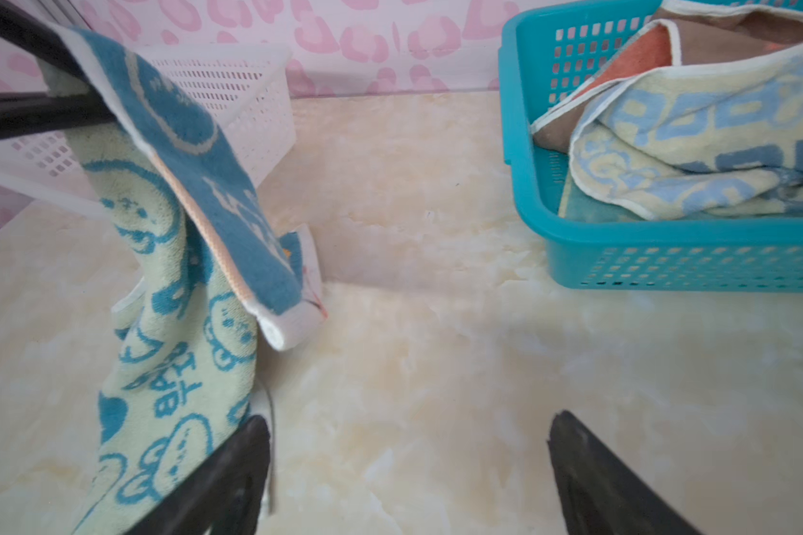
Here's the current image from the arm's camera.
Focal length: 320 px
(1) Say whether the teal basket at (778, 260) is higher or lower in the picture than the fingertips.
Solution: Higher.
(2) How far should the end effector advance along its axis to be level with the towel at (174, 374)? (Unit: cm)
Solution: 11.6 cm.
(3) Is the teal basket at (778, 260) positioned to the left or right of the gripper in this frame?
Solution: Right.
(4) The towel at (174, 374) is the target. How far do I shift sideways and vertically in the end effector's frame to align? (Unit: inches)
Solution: Left by 6.8 in, down by 4.0 in.
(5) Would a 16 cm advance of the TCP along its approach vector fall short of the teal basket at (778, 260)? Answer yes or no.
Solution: No.
